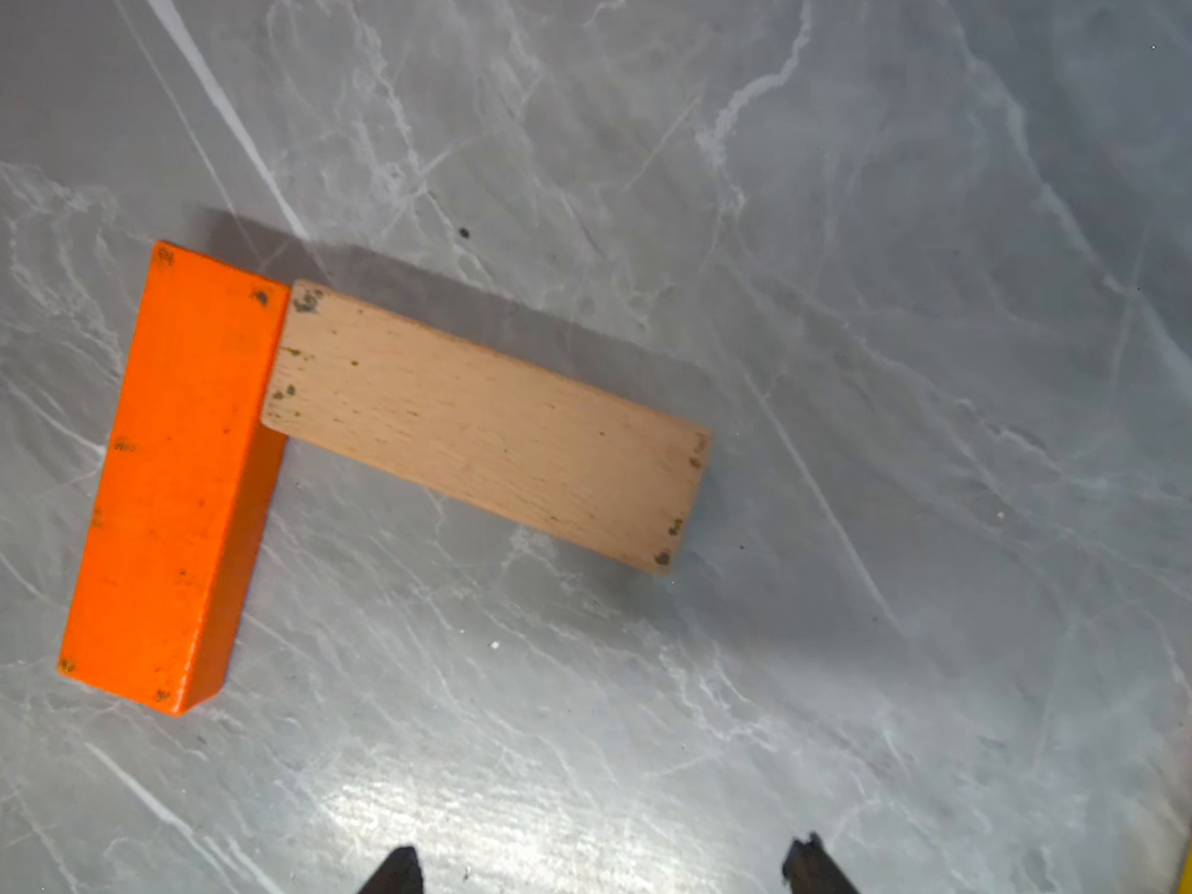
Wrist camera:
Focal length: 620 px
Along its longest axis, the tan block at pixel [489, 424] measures 89 mm.
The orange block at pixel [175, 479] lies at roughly 128 mm from the camera.
